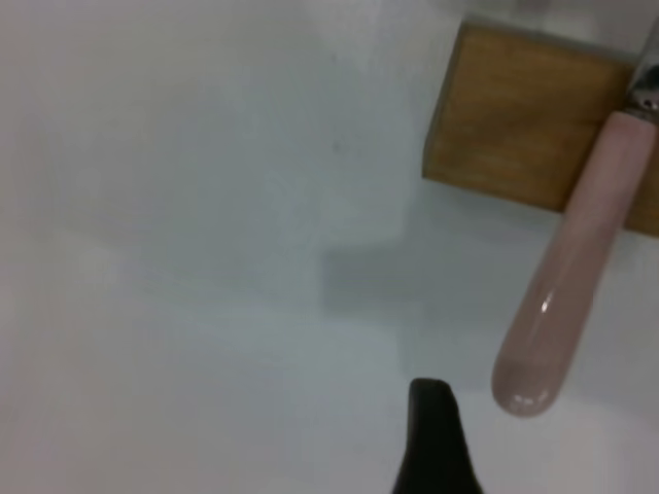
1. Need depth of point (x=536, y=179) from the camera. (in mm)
About 136 mm.
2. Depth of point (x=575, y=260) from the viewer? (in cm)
About 12.4 cm.
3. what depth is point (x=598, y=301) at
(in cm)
About 16.9 cm.
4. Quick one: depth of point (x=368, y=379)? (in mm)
About 188 mm.
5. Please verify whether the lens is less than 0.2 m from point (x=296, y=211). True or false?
True.
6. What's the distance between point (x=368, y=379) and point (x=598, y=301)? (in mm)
About 68 mm.
